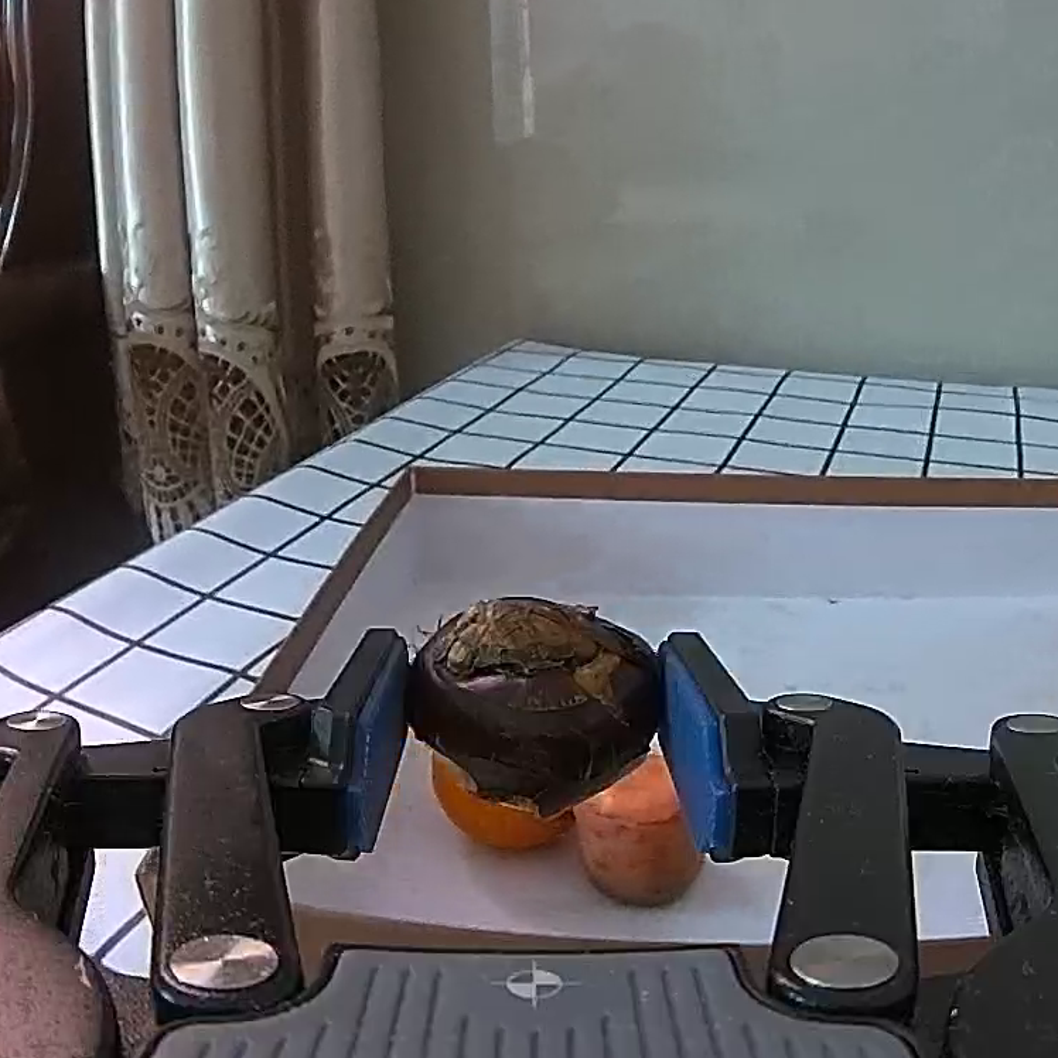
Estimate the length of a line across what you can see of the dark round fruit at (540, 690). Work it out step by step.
Real size ≈ 2.9 cm
Opposite edges: (462, 771), (608, 622)
Apparent size = √((608 − 462)² + (771 − 622)²) = 209 px
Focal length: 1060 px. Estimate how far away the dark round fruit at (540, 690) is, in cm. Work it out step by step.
Distance = focal length × real size / apparent size = 1060 × 2.9 / 209 = 14.7 cm
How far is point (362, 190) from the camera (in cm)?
68.9
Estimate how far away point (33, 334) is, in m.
0.68
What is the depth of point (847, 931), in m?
0.07
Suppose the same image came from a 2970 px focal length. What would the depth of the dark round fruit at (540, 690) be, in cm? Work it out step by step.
Distance = focal length × real size / apparent size = 2970 × 2.9 / 209 = 41.2 cm
